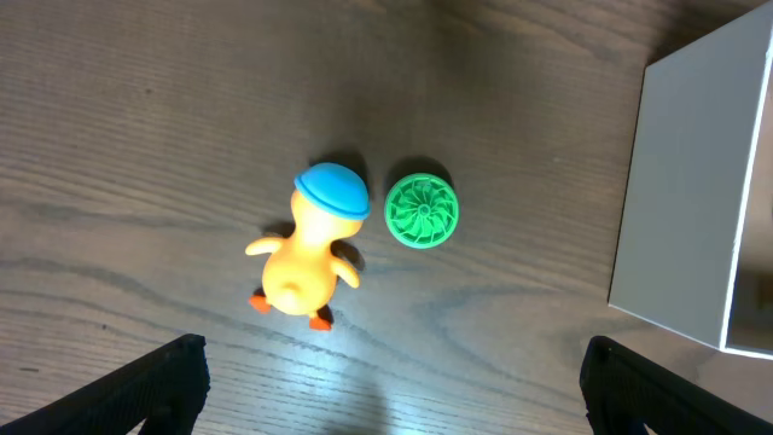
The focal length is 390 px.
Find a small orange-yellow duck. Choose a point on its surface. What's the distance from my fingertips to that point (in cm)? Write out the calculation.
Where the fingertips would meet: at (385, 357), depth: about 9.5 cm
Small orange-yellow duck: at (304, 270), depth: about 25.3 cm
Ahead = object depth - fingertip depth = 25.3 - 9.5 = 15.8 cm
Right of the fingertips: about -5.3 cm
Down from the fingertips: about 0.0 cm
Straight-line distance = sqrt(ahead^2 + right^2 + down^2) = sqrt(15.8^2 + (-5.3)^2 + 0.0^2) = 16.7 cm
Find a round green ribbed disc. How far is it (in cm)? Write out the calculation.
Pixel: (423, 204)
Edges: (421, 173), (421, 248)
Span in pixels = 248 - 173 = 75 px
Physical span: about 5.2 cm
Depth = focal length * physical span / span in pixels = 390 * 5.2 / 75 = 27.0 cm
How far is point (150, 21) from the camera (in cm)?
28.6
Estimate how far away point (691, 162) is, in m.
0.237
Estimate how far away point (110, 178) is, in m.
0.287
